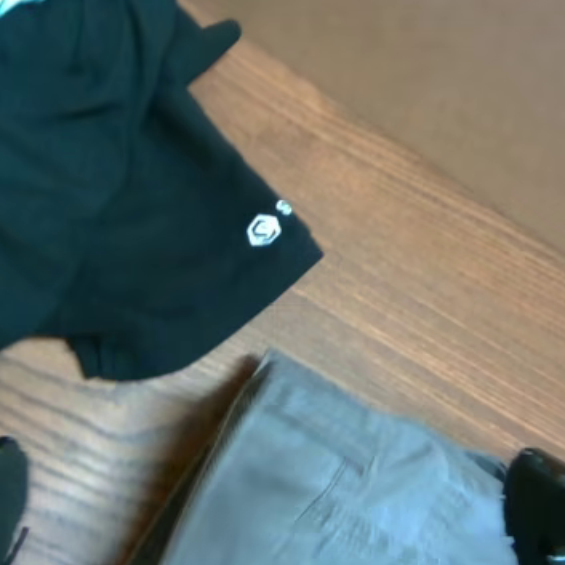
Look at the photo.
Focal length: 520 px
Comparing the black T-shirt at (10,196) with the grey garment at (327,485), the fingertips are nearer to the grey garment.
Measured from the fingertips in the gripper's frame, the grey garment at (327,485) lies 2.2 cm to the right, 8.1 cm down and 7.0 cm forward.
